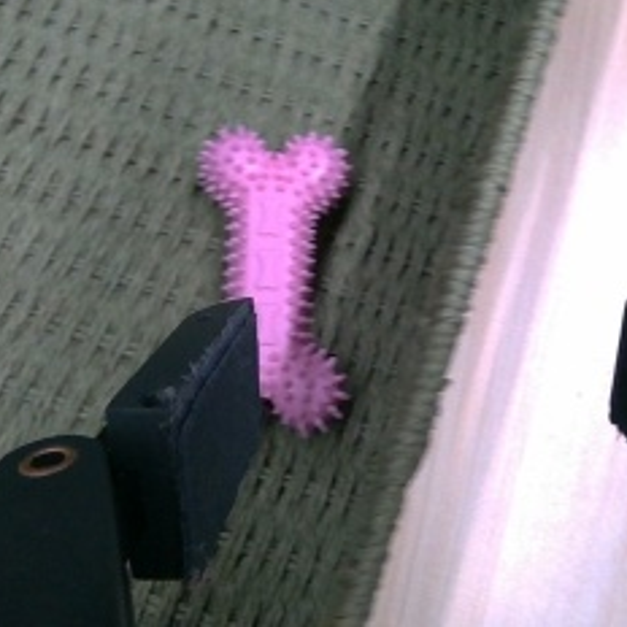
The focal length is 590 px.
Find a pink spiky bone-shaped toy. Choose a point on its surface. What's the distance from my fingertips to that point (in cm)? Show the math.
Where the fingertips would meet: pixel (436, 342), depth ≈ 11.4 cm
Pink spiky bone-shaped toy: pixel (279, 268), depth ≈ 21.6 cm
Ahead = object depth - fingertip depth = 21.6 - 11.4 = 10.2 cm
Right of the fingertips ≈ -4.9 cm
Down from the fingertips ≈ -2.0 cm
Distance = sqrt(ahead^2 + right^2 + down^2) = sqrt(10.2^2 + (-4.9)^2 + (-2.0)^2) = 11.5 cm
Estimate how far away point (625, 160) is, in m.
0.273
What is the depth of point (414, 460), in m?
0.123
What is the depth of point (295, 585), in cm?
22.3
